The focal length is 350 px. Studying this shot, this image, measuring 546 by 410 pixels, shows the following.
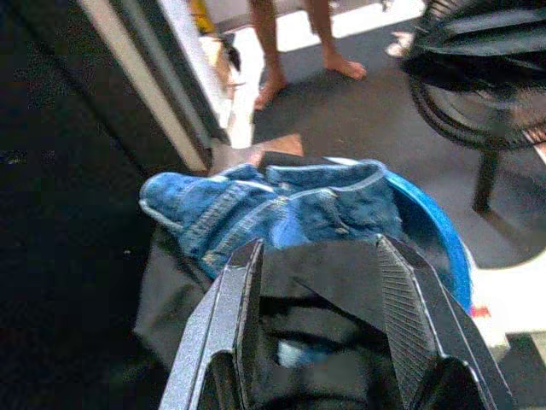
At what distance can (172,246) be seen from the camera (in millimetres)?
369

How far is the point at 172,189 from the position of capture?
1.152 feet

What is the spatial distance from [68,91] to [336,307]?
0.971ft

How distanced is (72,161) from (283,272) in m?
0.209

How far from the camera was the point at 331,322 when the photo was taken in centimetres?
23.4

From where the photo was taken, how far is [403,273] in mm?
86

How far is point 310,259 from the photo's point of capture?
0.250 m

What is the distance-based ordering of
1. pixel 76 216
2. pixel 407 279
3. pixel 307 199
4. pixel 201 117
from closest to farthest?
pixel 407 279
pixel 76 216
pixel 307 199
pixel 201 117

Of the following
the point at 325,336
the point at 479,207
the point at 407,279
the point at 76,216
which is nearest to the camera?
the point at 407,279

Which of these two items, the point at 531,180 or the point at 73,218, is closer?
the point at 73,218

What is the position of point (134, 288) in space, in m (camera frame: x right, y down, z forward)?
(-0.146, 0.086, 0.354)

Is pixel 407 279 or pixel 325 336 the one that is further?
pixel 325 336

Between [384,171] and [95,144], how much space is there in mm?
293

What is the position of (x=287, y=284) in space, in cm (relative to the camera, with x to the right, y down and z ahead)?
(0.8, 5.7, 25.1)

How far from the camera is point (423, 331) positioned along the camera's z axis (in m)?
0.071

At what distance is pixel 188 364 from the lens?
66 mm

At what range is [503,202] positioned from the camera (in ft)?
2.901

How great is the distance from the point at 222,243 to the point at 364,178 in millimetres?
167

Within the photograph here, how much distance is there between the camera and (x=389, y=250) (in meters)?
0.099

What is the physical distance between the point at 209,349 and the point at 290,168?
0.359 meters

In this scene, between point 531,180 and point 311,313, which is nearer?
point 311,313

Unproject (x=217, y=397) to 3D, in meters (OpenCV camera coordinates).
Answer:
(-0.012, 0.038, 0.068)

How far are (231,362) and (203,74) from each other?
4.150 feet
